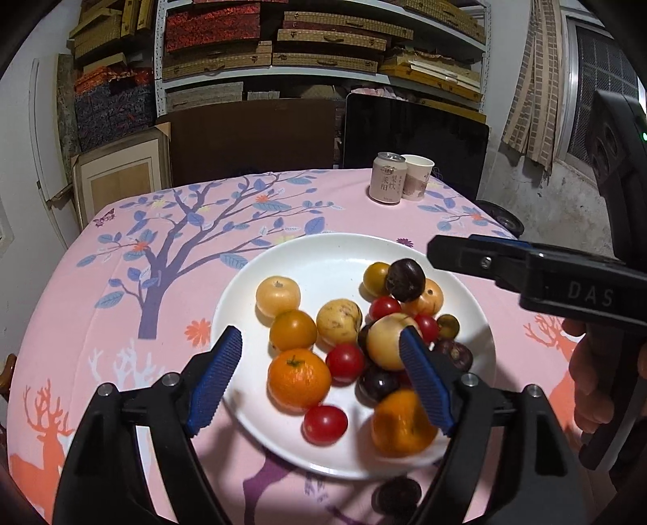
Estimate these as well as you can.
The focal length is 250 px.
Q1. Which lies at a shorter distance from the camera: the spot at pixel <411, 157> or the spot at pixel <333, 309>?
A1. spot at pixel <333, 309>

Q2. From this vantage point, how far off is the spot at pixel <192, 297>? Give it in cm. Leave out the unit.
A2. 25.1

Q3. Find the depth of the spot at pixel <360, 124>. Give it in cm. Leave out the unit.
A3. 106.4

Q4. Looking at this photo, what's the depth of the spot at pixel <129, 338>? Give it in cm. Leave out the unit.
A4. 19.6

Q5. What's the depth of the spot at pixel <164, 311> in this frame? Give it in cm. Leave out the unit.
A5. 23.2

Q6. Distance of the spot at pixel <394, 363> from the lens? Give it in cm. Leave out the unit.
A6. 16.0

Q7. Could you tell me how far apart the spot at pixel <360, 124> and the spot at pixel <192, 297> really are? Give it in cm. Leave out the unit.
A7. 114.2

